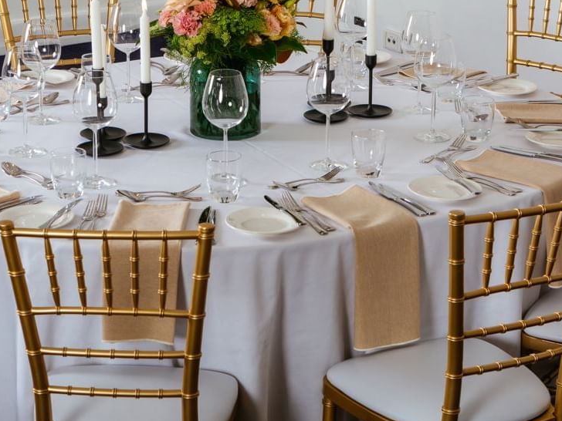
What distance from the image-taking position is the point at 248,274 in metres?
2.26

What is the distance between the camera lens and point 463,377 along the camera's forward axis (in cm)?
230

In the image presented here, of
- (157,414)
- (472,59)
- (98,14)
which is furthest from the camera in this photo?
(472,59)

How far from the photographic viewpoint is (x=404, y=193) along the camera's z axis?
2558 millimetres

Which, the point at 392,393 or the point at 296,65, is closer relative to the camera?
the point at 392,393

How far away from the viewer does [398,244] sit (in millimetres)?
2371

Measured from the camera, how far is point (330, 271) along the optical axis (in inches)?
91.8

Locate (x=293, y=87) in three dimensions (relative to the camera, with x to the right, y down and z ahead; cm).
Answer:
(4, -38, 338)

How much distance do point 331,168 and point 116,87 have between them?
0.92 meters

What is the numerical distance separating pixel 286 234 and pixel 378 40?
10.6ft

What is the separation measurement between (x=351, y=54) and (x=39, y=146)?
102 cm

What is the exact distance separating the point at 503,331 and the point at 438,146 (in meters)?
0.89

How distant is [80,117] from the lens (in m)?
3.07

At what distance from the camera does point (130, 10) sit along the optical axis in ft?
10.2

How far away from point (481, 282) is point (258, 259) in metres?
0.61

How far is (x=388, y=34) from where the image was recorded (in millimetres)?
5284

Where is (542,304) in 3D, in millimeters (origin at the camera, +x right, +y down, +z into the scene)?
(629, 228, 2667)

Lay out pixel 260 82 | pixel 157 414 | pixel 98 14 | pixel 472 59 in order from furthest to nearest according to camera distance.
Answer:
pixel 472 59
pixel 260 82
pixel 98 14
pixel 157 414

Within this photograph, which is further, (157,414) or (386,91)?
(386,91)

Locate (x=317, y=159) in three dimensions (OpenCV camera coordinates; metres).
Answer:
(0.09, -0.13, 2.77)

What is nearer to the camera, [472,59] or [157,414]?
[157,414]

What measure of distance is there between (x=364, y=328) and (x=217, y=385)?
350 millimetres

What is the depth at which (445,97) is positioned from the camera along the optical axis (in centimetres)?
324
